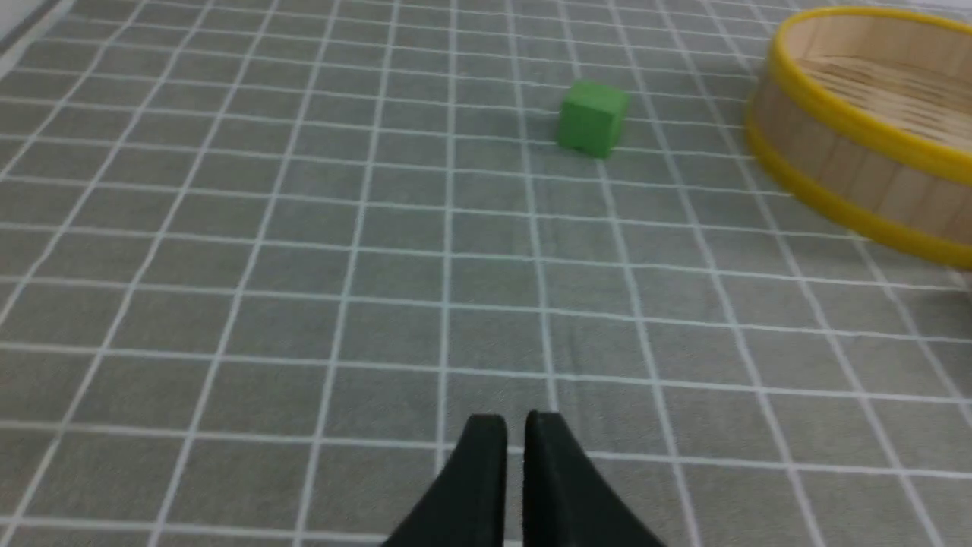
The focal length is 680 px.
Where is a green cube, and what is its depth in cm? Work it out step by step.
Pixel: (592, 117)
Edges: (582, 153), (599, 84)
Span in the image = √((599 − 582)² + (153 − 84)²) = 71 px
Actual span ≈ 4.2 cm
Distance = focal length × actual span ÷ span in the image = 680 × 4.2 ÷ 71 = 40.2 cm
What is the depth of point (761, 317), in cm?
34.5
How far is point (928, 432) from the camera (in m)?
0.304
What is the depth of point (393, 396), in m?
0.281
